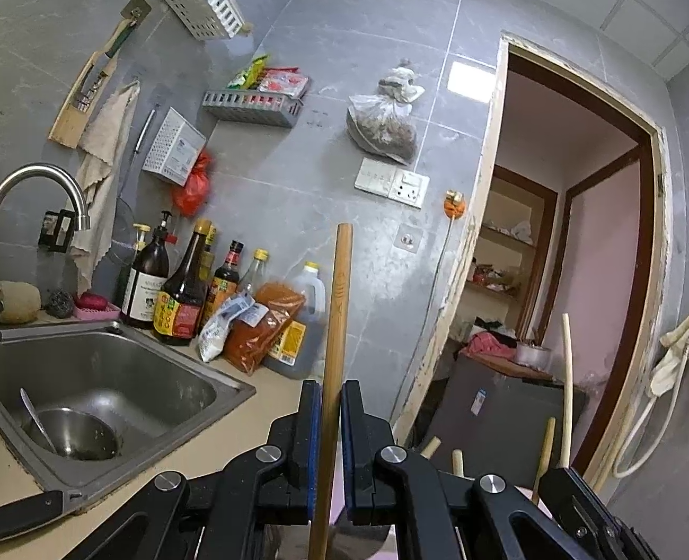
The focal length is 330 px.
Prompt: Which is at a greater distance from the camera, the spot at (x=573, y=349) or the spot at (x=500, y=382)?
Response: My answer is the spot at (x=573, y=349).

Prompt: how far away is the spot at (x=583, y=380) from the camera in this shot
[centimeters] No need to be exact.
Response: The camera is 110 cm from the spot at (x=583, y=380).

Prompt: How far would I have to move to get from the spot at (x=500, y=382) to the spot at (x=375, y=486) in a straight line in centimeters? No need to be exact.
Response: That's roughly 118 cm.

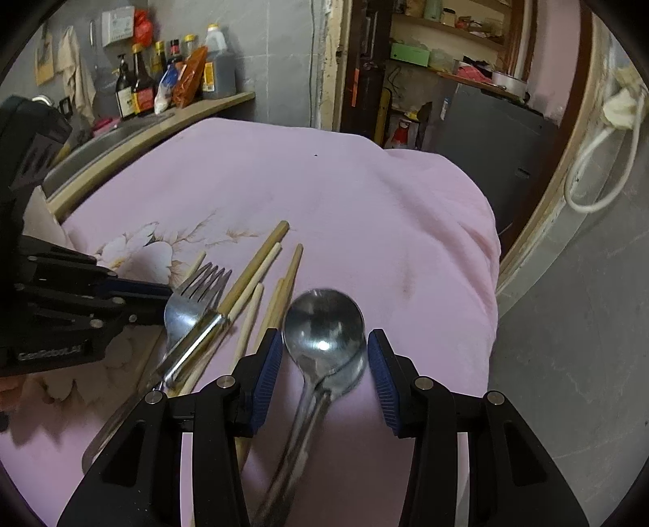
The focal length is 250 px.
Prompt: Which is at a greater distance from the camera, the spot at (x=158, y=148) or the spot at (x=332, y=115)?
Response: My answer is the spot at (x=332, y=115).

Prompt: how far away is the spot at (x=258, y=77) from the camera in this shot
[centimeters] No need to be exact.
Response: The camera is 55 cm from the spot at (x=258, y=77).

Prompt: How far would I have to move to get from the spot at (x=258, y=77) to the spot at (x=116, y=223) in a straight line in centimeters? No need to be exact.
Response: That's roughly 62 cm.

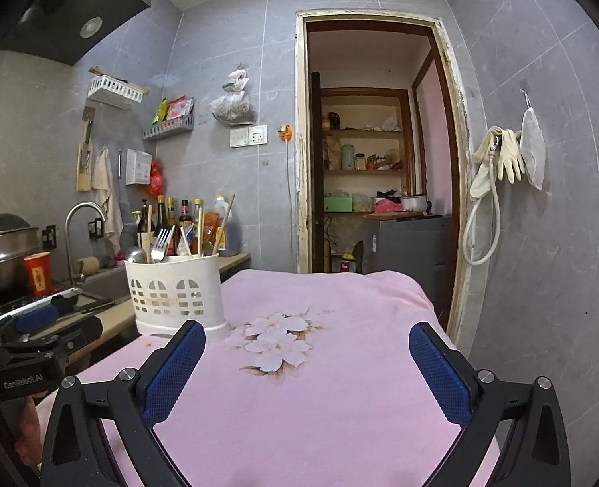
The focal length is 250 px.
Prompt: Which is at a greater distance from the camera, the spot at (x=496, y=299) or the spot at (x=247, y=404)?
Response: My answer is the spot at (x=496, y=299).

Prompt: how far away is the spot at (x=349, y=42) from the camera in this shot
[centimeters] No need to be exact.
Response: The camera is 157 cm from the spot at (x=349, y=42).

Prompt: How far would I have to move to get from the spot at (x=247, y=404) to the spot at (x=341, y=140) in a straight line in centimeters? No need to be exact.
Response: That's roughly 233 cm.

